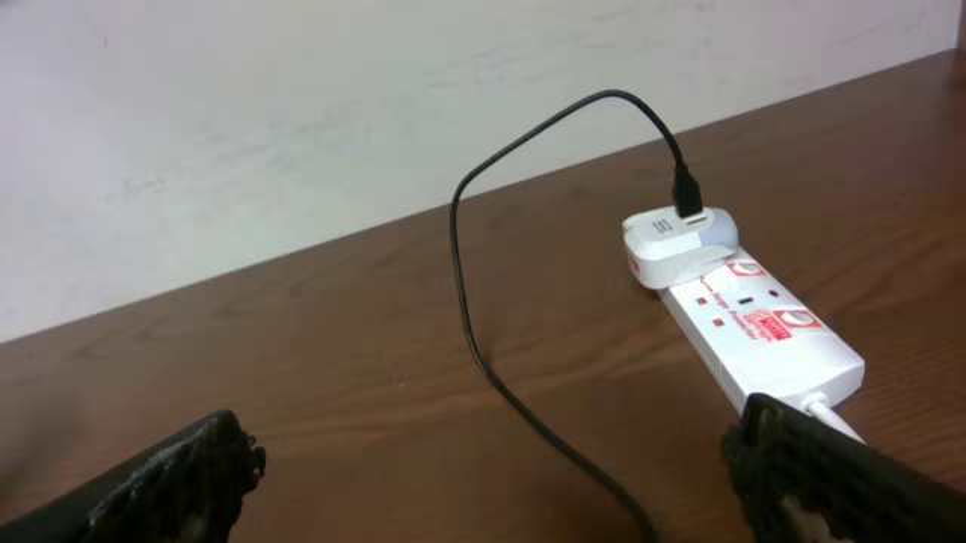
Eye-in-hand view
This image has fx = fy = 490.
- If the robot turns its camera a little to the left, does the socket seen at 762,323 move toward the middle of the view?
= no
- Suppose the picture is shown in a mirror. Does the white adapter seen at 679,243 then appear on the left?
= yes
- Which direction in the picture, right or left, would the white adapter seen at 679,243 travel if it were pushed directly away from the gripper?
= right
